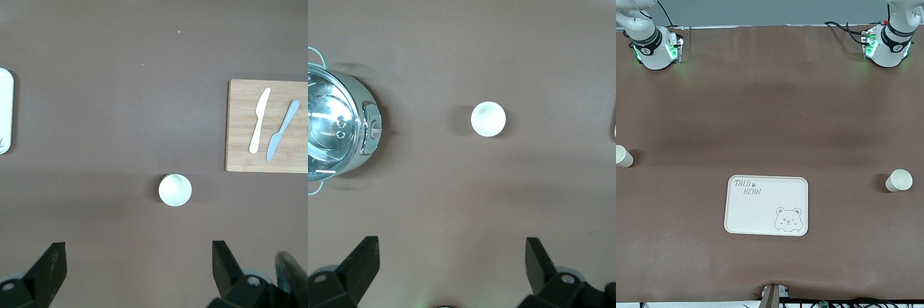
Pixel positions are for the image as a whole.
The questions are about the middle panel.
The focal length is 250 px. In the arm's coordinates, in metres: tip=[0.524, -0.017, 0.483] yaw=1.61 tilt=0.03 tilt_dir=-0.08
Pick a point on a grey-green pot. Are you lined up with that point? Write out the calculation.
Grey-green pot: pixel (366, 128)
Going straight down, the gripper lands at: (464, 158)
Offset right in the image ~ -0.205 m
Offset up in the image ~ 0.083 m
Image right, in the arm's axes = (cos(yaw), sin(yaw)) = (cos(1.61), sin(1.61)) = (-0.039, 0.999)
Image up, in the arm's axes = (-sin(yaw), cos(yaw)) = (-0.999, -0.039)
Move = offset right * image right + offset up * image up = -0.205 * (-0.039, 0.999) + 0.083 * (-0.999, -0.039) = (-0.075, -0.208) m
Target = tip + move = (0.524, -0.017) + (-0.075, -0.208) = (0.449, -0.225) m
Length of the move = sqrt((-0.075)**2 + (-0.208)**2) = 0.221 m
Lined up (within 0.02 m)? 0.221 >= 0.02, so no
